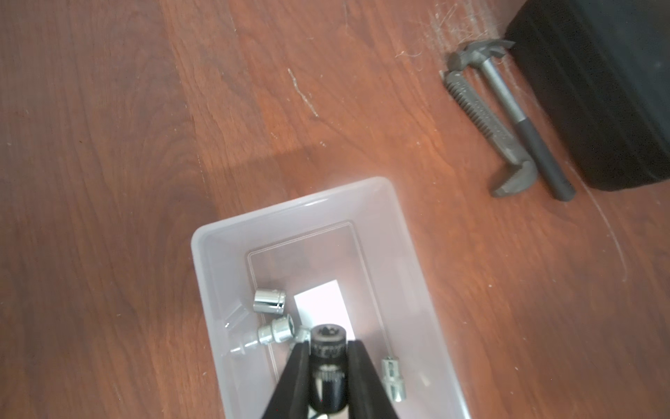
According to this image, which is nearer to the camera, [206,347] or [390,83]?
[206,347]

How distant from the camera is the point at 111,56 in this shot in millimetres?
214

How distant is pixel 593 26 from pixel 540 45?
36 mm

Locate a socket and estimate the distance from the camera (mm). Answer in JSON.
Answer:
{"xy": [328, 342], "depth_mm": 83}

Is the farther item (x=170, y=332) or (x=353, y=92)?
(x=353, y=92)

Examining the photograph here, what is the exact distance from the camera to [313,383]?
0.068m

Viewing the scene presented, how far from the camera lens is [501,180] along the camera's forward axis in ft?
0.745

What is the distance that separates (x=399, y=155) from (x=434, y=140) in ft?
0.133

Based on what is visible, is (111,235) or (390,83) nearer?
(111,235)

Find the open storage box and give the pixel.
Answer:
(290, 208)

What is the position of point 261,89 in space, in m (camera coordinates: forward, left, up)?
(0.223, 0.066, 0.111)

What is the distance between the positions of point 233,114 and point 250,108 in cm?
1.6

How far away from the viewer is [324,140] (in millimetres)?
217

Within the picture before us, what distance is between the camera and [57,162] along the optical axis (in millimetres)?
189

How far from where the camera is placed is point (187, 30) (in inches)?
9.06

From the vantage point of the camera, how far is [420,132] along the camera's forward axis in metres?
0.229

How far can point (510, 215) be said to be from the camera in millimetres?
221

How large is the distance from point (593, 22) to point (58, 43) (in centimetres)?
45.9

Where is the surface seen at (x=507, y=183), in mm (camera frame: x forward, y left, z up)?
(213, -161, 26)
